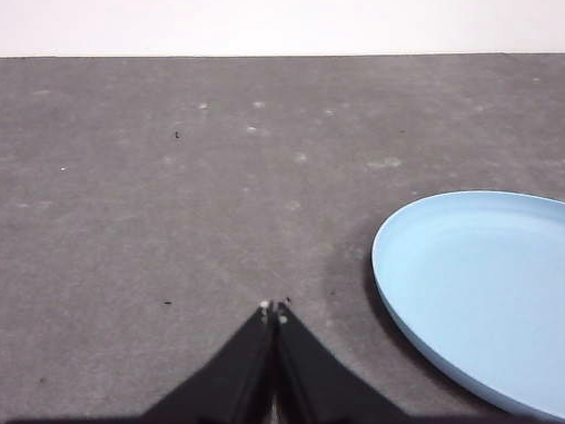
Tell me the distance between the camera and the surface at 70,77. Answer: 0.619 metres
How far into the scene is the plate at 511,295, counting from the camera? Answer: 0.314 metres
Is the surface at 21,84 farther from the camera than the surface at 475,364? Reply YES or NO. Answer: YES
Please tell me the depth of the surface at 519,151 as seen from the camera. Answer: 0.499 metres
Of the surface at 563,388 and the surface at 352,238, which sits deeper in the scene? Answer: the surface at 352,238
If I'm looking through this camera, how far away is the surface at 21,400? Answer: 0.236 metres
